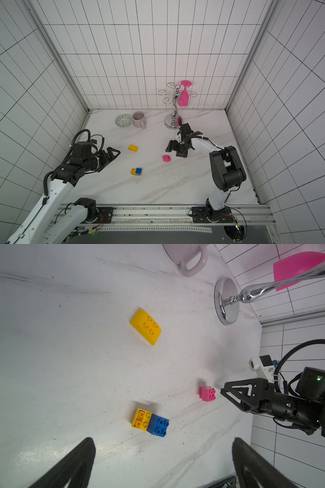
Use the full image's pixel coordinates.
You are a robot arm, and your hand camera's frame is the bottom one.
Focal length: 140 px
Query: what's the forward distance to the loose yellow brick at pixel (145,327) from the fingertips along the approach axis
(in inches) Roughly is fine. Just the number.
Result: 8
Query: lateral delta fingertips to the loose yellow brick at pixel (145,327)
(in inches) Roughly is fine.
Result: left by 1
